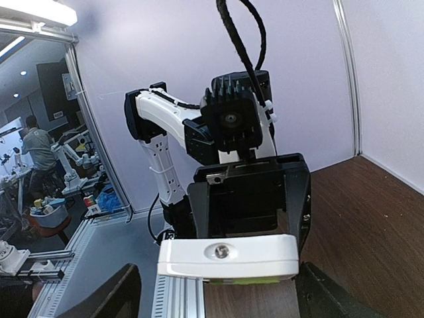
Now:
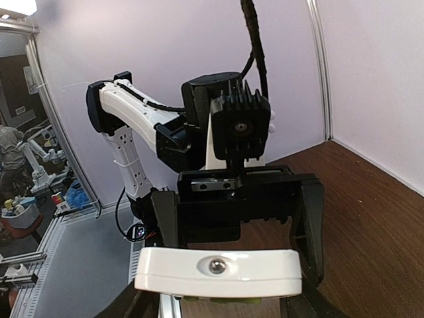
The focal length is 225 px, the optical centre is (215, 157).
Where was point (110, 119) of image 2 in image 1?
[147, 127]
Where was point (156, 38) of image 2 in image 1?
[192, 52]
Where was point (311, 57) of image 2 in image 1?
[341, 73]
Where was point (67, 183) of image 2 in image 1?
[99, 188]
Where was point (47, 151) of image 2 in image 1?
[80, 155]
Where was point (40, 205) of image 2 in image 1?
[68, 207]
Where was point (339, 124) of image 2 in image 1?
[368, 140]
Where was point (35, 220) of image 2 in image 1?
[63, 221]
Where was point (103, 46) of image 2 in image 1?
[141, 58]
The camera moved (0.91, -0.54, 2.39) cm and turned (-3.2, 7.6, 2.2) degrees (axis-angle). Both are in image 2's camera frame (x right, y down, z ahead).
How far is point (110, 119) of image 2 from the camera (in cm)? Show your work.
Match in image 1: (147, 127)
Lens distortion: too large to triangulate
Depth ≈ 43.9 cm
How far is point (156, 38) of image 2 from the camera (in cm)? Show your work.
Match in image 1: (192, 52)
Lens distortion: too large to triangulate
Depth ≈ 63.5 cm
